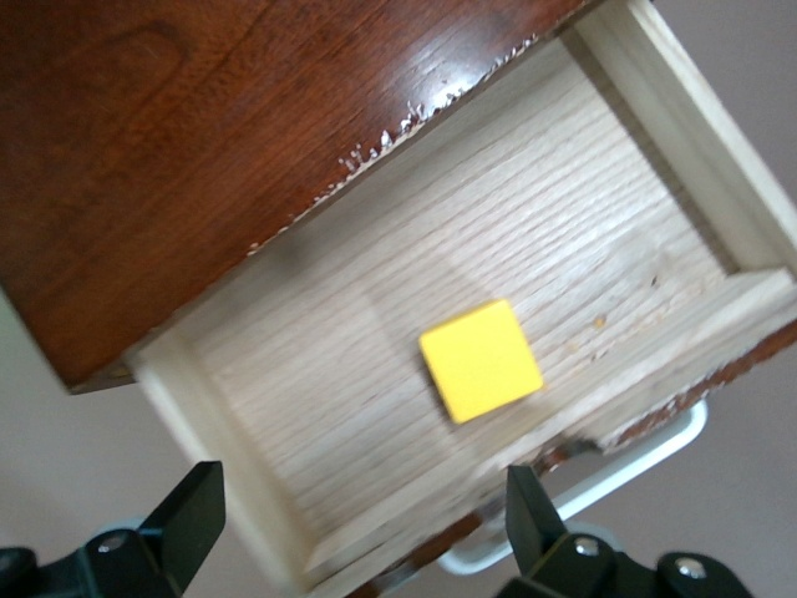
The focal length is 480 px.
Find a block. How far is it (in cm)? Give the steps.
Pixel: (480, 361)
Edge pixels: (432, 382), (526, 340)
Size in the image = sqrt((526 - 432)^2 + (382 - 340)^2) = 103 px
Physical size: about 5.2 cm
Depth = focal length * physical size / size in the image = 480 * 5.2 / 103 = 24.2 cm
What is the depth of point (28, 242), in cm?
22.7
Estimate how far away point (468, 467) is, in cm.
26.3
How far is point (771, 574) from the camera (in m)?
0.37
